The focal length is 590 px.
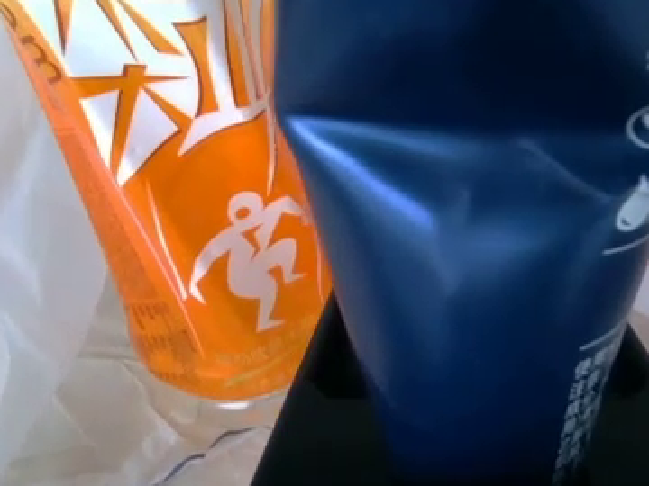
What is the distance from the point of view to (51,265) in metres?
0.167

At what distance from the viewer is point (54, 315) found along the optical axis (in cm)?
17.2

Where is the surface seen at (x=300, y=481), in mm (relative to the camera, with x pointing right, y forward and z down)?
(-3, 72, 28)

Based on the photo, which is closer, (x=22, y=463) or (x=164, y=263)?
(x=164, y=263)

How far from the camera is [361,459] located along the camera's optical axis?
73 mm

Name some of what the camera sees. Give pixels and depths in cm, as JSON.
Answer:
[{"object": "blue tube", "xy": [500, 173], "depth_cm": 4.8}, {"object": "orange bottle", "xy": [193, 229], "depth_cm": 13.8}]

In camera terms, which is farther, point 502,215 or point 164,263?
point 164,263

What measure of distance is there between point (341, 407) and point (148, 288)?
0.277 feet

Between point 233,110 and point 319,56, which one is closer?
point 319,56

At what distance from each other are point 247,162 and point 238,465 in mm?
92

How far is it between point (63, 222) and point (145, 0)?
0.079 metres

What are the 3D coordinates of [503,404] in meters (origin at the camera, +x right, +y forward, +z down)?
(0.019, 0.059, 0.017)

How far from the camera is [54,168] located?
0.521 feet

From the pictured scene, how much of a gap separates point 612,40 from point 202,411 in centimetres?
16.4

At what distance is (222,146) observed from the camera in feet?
0.421

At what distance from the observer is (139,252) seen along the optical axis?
0.472 feet

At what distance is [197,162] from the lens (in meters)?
0.129

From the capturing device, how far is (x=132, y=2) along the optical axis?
0.104 metres
